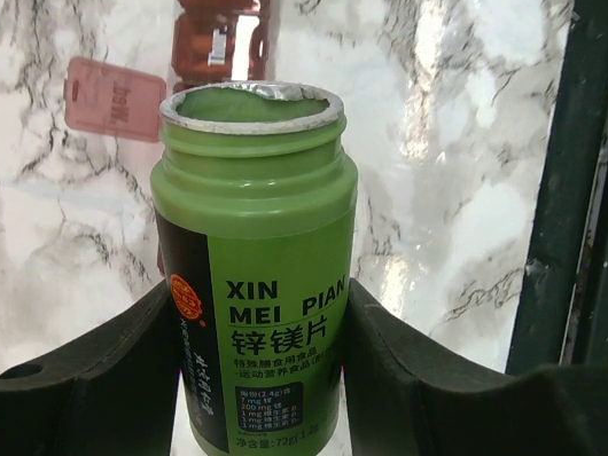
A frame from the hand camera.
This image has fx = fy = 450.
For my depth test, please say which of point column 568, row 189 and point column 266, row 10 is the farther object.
Point column 568, row 189.

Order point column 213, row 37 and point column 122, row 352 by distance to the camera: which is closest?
Point column 122, row 352.

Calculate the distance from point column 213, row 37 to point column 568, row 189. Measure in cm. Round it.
18 centimeters.

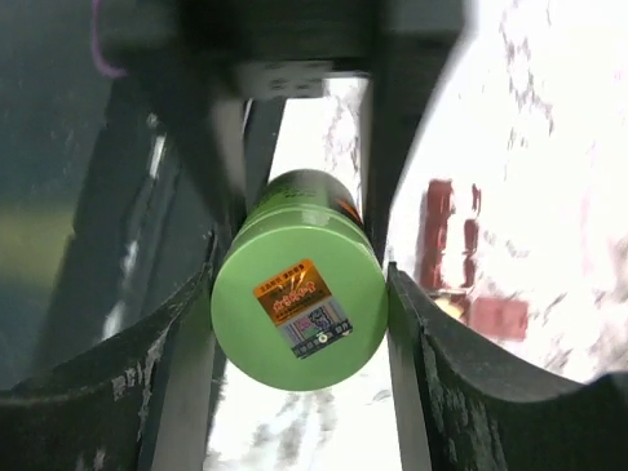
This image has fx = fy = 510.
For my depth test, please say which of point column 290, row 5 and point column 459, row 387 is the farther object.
Point column 290, row 5.

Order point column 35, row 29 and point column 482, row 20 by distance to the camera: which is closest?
Point column 482, row 20.

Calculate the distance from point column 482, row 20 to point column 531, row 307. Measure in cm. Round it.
25 centimeters.

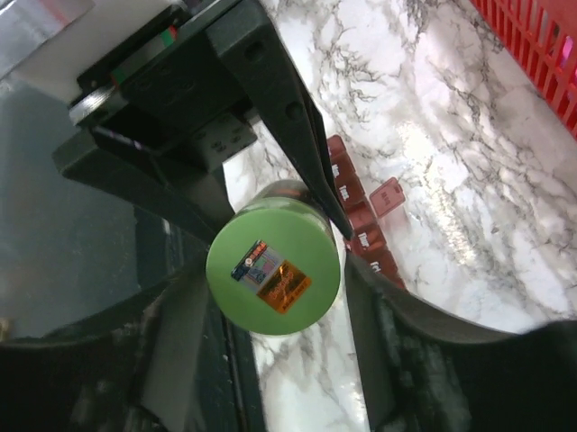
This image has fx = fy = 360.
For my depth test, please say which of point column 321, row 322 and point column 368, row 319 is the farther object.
Point column 321, row 322.

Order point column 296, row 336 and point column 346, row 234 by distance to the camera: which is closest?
Point column 346, row 234.

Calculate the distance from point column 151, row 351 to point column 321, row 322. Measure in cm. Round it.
30 centimeters.

